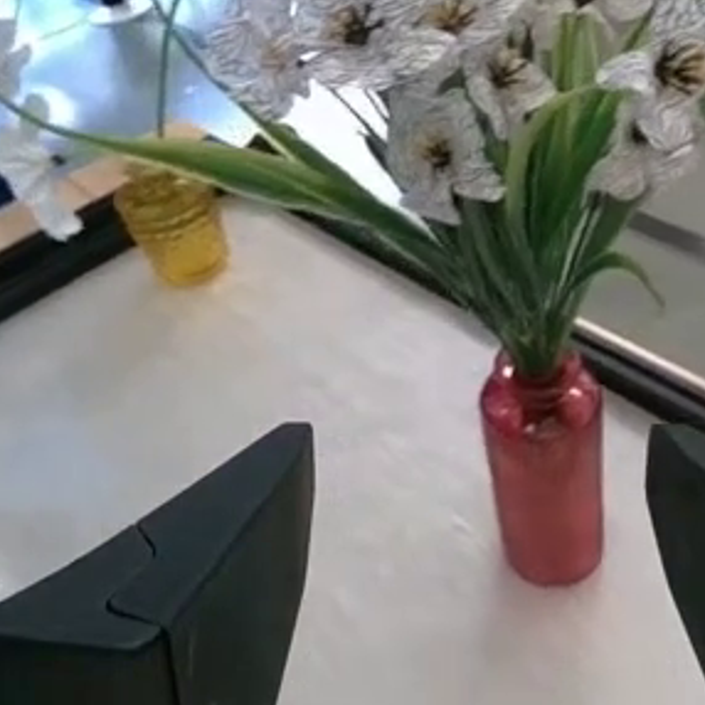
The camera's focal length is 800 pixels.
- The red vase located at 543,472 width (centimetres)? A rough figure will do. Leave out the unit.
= 5
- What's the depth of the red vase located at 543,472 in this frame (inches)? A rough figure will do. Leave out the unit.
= 13
